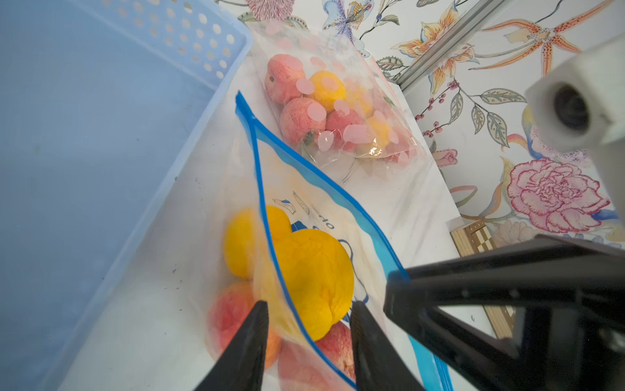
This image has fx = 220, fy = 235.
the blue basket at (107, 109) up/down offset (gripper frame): 0.06 m up
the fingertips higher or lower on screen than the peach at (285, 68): Lower
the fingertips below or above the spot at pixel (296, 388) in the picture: Above
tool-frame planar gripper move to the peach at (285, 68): 0.03 m to the left, 0.09 m up
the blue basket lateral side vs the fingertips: Left
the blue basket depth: 0.21 m
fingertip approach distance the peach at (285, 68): 0.26 m
